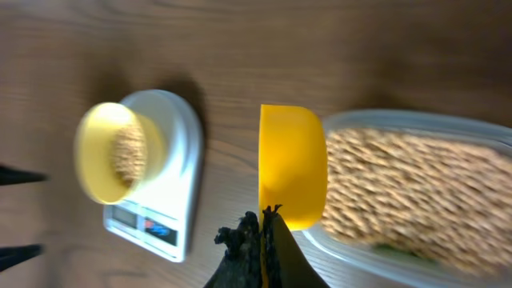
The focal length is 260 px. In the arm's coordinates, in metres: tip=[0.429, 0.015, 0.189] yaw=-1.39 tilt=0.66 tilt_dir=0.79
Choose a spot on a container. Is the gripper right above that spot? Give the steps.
Container: at (411, 270)
Spot straight below the gripper: (330, 193)
Offset right in the picture ≈ 0.066 m
Offset up in the picture ≈ -0.048 m
Picture right, in the arm's axes = (cos(yaw), sin(yaw)) = (cos(-1.39), sin(-1.39)) = (0.180, -0.984)
Picture up, in the arm's axes = (-sin(yaw), cos(yaw)) = (0.984, 0.180)
Move = offset right × picture right + offset up × picture up = 0.066 × (0.180, -0.984) + (-0.048) × (0.984, 0.180) = (-0.035, -0.074) m
Goal = tip + move = (0.429, 0.015) + (-0.035, -0.074) = (0.394, -0.059) m
Length of the move = √((-0.035)² + (-0.074)²) = 0.082 m
Lined up (within 0.02 m)? 0.082 ≥ 0.02, so no
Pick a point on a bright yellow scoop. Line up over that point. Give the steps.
Bright yellow scoop: at (292, 140)
Spot straight below the gripper: (330, 193)
Offset right in the picture ≈ 0.009 m, ignoring height (the point only appears left of the landing spot because of the viewpoint)
Offset up in the picture ≈ 0.037 m
Picture right, in the arm's axes = (cos(yaw), sin(yaw)) = (cos(-1.39), sin(-1.39)) = (0.180, -0.984)
Picture up, in the arm's axes = (-sin(yaw), cos(yaw)) = (0.984, 0.180)
Move = offset right × picture right + offset up × picture up = 0.009 × (0.180, -0.984) + 0.037 × (0.984, 0.180) = (0.038, -0.002) m
Goal = tip + move = (0.429, 0.015) + (0.038, -0.002) = (0.467, 0.013) m
Length of the move = √(0.038² + (-0.002)²) = 0.038 m
Already lined up (within 0.02 m)? 0.038 ≥ 0.02, so no
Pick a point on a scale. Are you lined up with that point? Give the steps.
Scale: at (150, 219)
Spot straight below the gripper: (330, 193)
Offset right in the picture ≈ -0.239 m
Offset up in the picture ≈ -0.047 m
Picture right, in the arm's axes = (cos(yaw), sin(yaw)) = (cos(-1.39), sin(-1.39)) = (0.180, -0.984)
Picture up, in the arm's axes = (-sin(yaw), cos(yaw)) = (0.984, 0.180)
Move = offset right × picture right + offset up × picture up = -0.239 × (0.180, -0.984) + (-0.047) × (0.984, 0.180) = (-0.089, 0.227) m
Goal = tip + move = (0.429, 0.015) + (-0.089, 0.227) = (0.340, 0.242) m
Length of the move = √((-0.089)² + 0.227²) = 0.244 m
Lined up (within 0.02 m)? 0.244 ≥ 0.02, so no
